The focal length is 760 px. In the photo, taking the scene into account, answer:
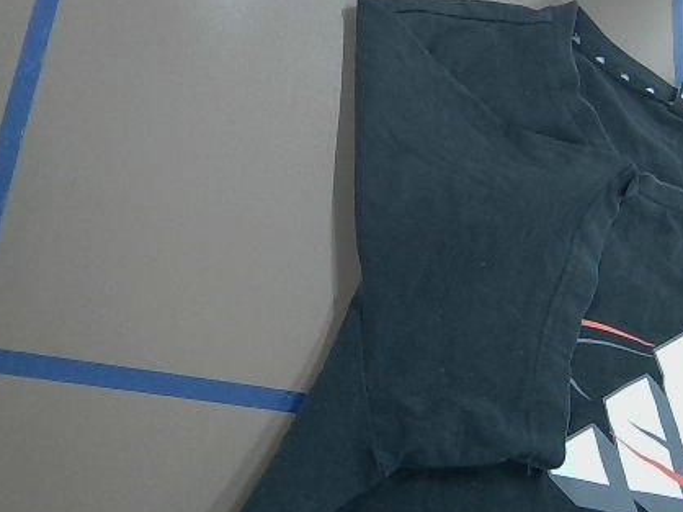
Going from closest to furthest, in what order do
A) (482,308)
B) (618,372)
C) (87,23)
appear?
1. (87,23)
2. (482,308)
3. (618,372)

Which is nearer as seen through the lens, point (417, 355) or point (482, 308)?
point (417, 355)

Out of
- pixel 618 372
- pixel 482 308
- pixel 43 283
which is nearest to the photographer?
pixel 43 283

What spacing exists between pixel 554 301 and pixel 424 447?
123 millimetres

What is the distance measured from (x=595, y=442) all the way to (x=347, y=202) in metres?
0.191

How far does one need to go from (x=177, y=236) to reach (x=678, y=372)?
1.000ft

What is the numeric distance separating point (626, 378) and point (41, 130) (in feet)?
1.110

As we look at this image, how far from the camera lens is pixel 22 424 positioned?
314 mm

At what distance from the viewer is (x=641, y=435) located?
1.408 ft

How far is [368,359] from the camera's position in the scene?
37.0 cm

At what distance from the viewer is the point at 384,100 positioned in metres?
0.414

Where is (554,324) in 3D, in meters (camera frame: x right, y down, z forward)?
(0.120, 0.039, 0.424)

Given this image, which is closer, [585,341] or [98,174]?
[98,174]

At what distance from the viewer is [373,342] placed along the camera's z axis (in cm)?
37.3

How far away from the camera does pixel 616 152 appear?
1.554 feet

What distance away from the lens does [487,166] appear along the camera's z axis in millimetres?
434

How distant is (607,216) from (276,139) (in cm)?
21.0

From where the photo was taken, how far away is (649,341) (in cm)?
44.9

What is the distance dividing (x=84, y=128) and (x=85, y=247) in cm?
5.7

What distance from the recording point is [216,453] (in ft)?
1.111

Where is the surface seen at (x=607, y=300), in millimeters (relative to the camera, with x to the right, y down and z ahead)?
(157, 26, 446)

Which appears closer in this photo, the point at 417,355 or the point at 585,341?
the point at 417,355

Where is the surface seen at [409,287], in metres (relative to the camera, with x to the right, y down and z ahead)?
(0.035, 0.016, 0.391)
